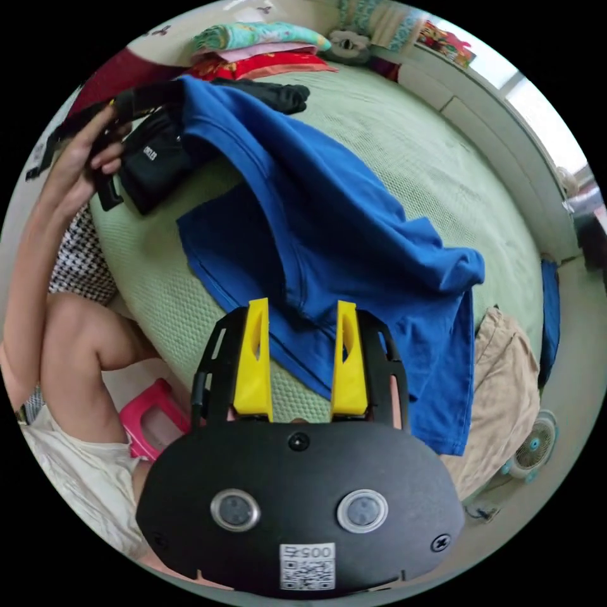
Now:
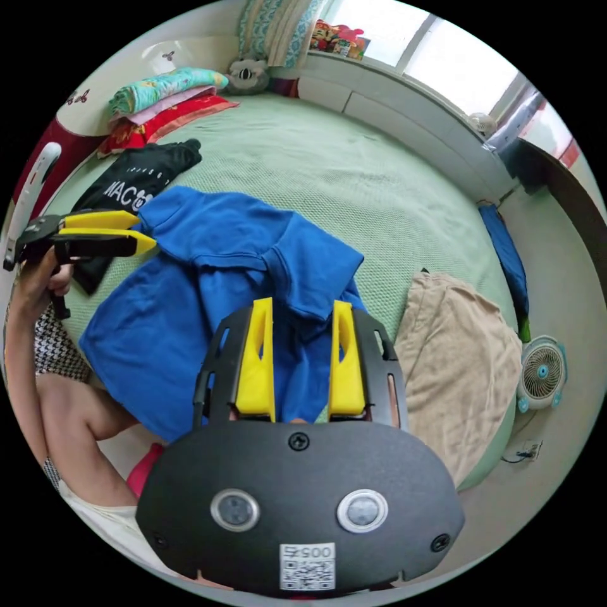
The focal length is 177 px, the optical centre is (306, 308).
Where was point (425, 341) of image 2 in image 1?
[486, 377]
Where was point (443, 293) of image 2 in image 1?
[510, 338]
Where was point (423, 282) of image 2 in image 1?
[495, 320]
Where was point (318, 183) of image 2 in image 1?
[425, 178]
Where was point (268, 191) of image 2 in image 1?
[379, 167]
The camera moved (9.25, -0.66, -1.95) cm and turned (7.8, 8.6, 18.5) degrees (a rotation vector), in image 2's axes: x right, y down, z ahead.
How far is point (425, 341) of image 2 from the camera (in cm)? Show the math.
Same point in image 1: (486, 377)
Lens distortion: too large to triangulate
Estimated depth ~ 21.7 cm
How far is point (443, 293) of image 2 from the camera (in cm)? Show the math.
Same point in image 1: (510, 338)
Lens distortion: too large to triangulate
Estimated depth ~ 24.0 cm
